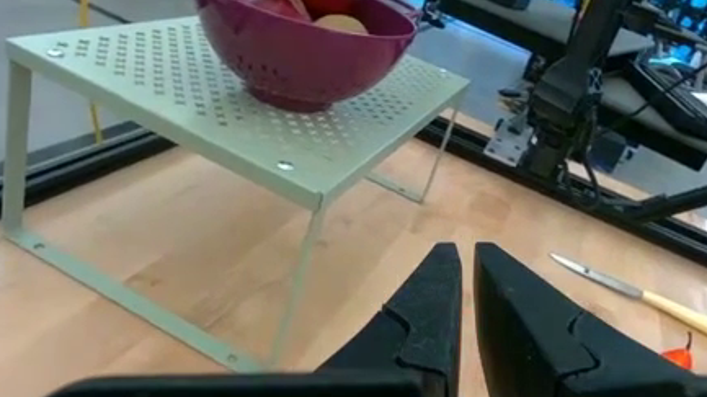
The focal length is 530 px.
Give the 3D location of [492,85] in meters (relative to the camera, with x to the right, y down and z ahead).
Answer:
(1.005, -0.814, 3.698)

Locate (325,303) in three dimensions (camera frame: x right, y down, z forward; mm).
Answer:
(-21, 84, 439)

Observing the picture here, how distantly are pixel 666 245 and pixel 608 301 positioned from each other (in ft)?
0.69

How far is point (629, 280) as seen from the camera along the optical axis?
1.912ft

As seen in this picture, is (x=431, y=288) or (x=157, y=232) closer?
(x=431, y=288)

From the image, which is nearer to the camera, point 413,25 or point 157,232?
point 413,25

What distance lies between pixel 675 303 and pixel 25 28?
3.08 meters

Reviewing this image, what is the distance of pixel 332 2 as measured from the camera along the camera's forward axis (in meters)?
0.38

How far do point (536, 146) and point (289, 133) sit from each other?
18.94 inches

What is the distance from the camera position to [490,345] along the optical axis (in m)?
0.09

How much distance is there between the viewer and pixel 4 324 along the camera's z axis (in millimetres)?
358

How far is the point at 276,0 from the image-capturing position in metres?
0.33

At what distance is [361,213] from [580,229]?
0.30 m

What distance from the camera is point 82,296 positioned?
0.39 metres

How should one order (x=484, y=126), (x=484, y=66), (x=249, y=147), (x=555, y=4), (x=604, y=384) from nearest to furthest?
(x=604, y=384) → (x=249, y=147) → (x=484, y=126) → (x=555, y=4) → (x=484, y=66)

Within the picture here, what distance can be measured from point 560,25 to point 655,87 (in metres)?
0.26

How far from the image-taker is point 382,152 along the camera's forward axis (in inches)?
13.98

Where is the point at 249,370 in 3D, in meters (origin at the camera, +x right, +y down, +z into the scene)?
(-0.068, 0.113, 0.368)

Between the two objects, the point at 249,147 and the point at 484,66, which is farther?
the point at 484,66

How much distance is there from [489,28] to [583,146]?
1.739ft

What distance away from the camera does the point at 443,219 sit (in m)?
0.59

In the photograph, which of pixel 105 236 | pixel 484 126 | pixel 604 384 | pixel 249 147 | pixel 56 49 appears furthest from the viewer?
pixel 484 126

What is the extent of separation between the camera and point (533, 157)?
28.23 inches
